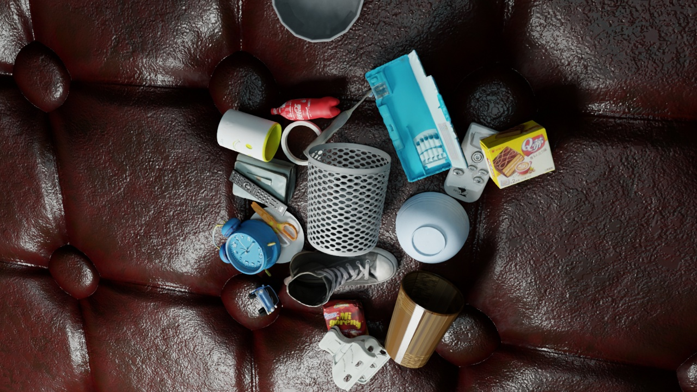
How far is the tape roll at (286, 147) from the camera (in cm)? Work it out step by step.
Opposite edges: (309, 120), (291, 162)
Actual span parallel to the image plane ≈ 9.3 cm
Span in the image = sqrt((309 - 291)^2 + (162 - 120)^2) = 46 px
Focal length ≈ 500 px
Distance from the camera = focal length * actual span / span in the image = 500 * 9.3 / 46 = 101.1 cm
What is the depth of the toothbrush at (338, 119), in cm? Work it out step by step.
Opposite edges: (305, 155), (371, 90)
Actual span parallel to the image plane ≈ 18.3 cm
Span in the image = sqrt((371 - 305)^2 + (155 - 90)^2) = 93 px
Distance from the camera = focal length * actual span / span in the image = 500 * 18.3 / 93 = 98.4 cm
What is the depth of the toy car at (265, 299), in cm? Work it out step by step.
Opposite edges: (257, 287), (273, 311)
Actual span parallel to the image plane ≈ 6.5 cm
Span in the image = sqrt((273 - 257)^2 + (311 - 287)^2) = 29 px
Distance from the camera = focal length * actual span / span in the image = 500 * 6.5 / 29 = 112.1 cm
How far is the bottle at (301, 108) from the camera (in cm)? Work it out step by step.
Opposite edges: (271, 113), (338, 109)
Actual span parallel to the image plane ≈ 13.5 cm
Span in the image = sqrt((338 - 271)^2 + (113 - 109)^2) = 67 px
Distance from the camera = focal length * actual span / span in the image = 500 * 13.5 / 67 = 100.7 cm
